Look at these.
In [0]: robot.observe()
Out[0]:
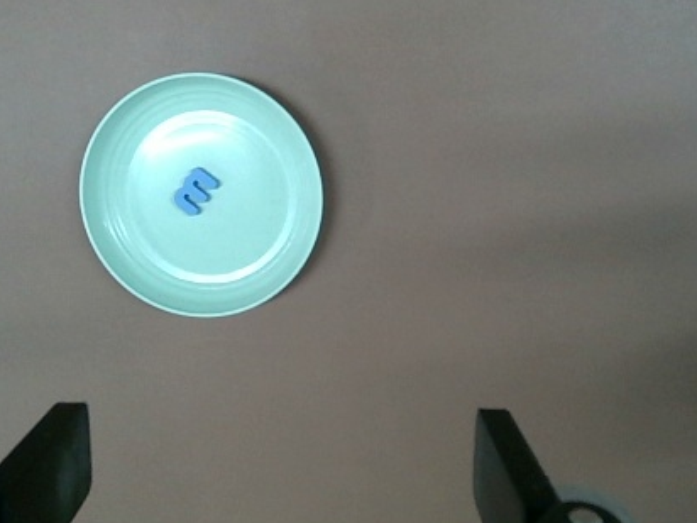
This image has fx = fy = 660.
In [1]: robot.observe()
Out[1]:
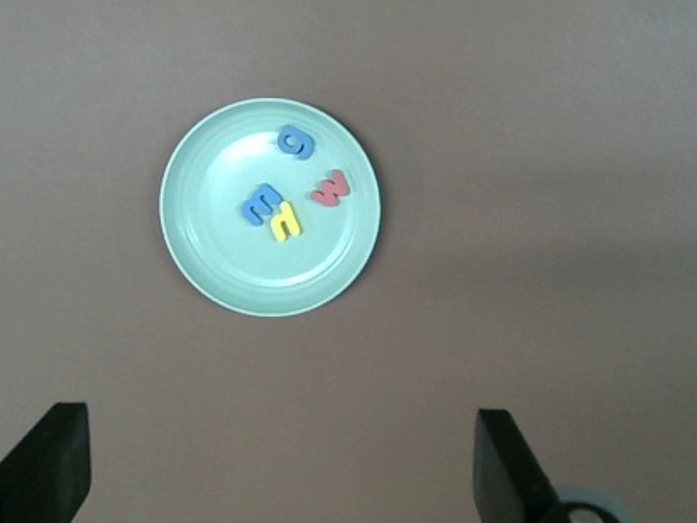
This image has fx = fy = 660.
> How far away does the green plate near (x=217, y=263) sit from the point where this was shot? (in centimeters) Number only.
61.6
